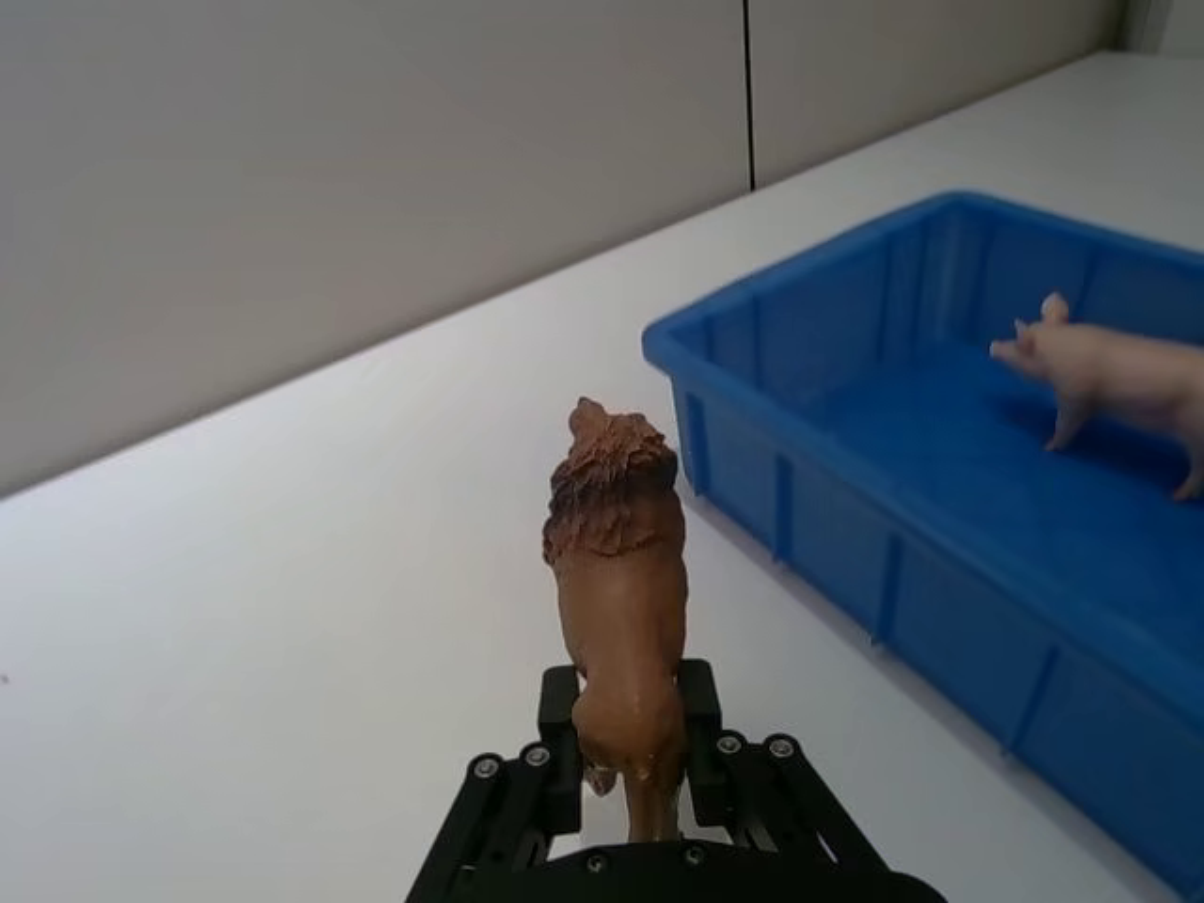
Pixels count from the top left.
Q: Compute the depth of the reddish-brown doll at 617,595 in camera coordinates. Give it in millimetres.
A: 161 millimetres
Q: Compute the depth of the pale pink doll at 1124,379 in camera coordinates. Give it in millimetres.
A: 254 millimetres
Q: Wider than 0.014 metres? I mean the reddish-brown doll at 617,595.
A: Yes
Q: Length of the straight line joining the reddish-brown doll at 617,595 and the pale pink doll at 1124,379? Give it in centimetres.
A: 21 centimetres
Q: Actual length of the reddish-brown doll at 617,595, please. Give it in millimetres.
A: 80 millimetres
